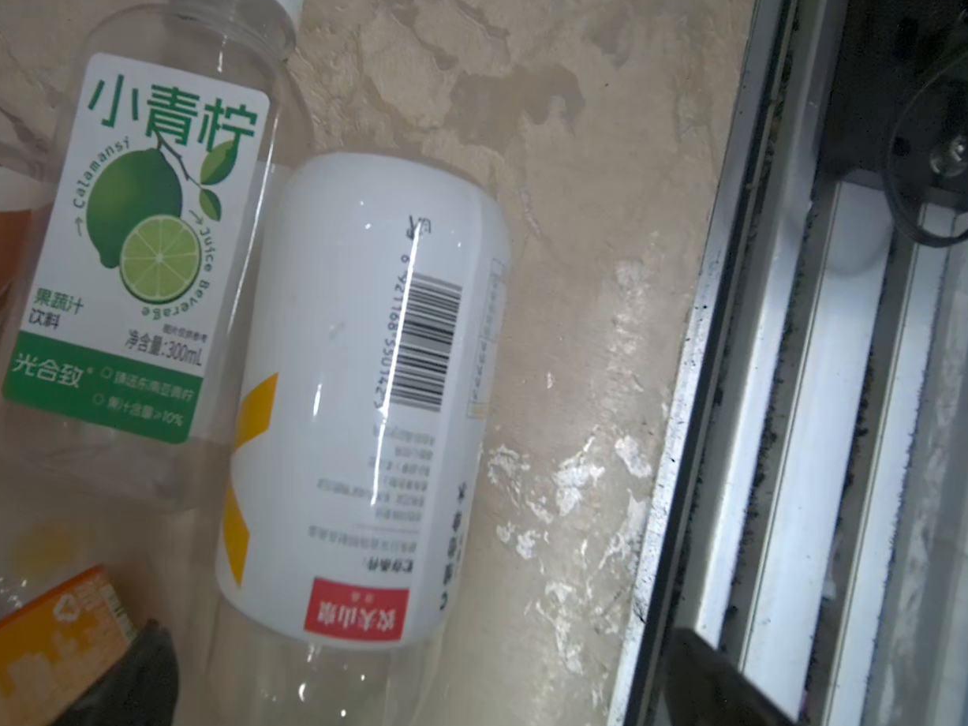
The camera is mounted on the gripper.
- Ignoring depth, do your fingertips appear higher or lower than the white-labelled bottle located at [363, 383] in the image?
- lower
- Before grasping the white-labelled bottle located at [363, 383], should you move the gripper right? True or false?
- false
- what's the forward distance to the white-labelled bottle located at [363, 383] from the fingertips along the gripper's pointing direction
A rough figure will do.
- roughly 37 millimetres
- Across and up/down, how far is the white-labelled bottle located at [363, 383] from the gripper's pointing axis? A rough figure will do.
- left 11 millimetres; up 31 millimetres
